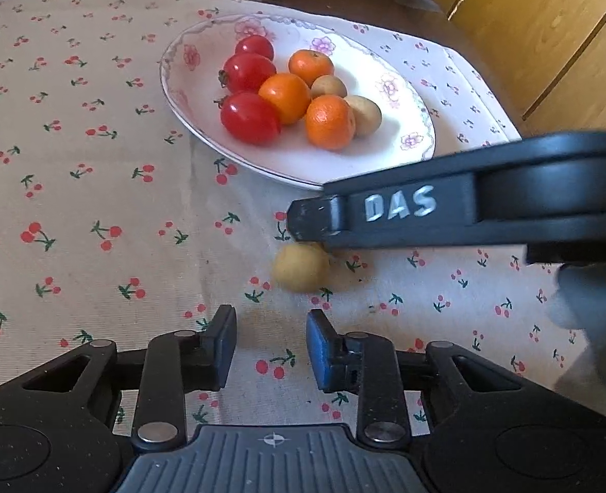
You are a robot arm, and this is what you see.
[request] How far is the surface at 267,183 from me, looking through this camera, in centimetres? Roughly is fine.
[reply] 22 cm
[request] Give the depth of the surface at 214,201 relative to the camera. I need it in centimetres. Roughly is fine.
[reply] 20 cm
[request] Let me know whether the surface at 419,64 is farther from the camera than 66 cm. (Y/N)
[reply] N
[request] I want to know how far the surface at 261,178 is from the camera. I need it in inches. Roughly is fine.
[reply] 9 in
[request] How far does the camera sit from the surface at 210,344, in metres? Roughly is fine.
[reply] 0.11 m
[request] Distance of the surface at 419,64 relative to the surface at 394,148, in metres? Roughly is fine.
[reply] 0.18 m
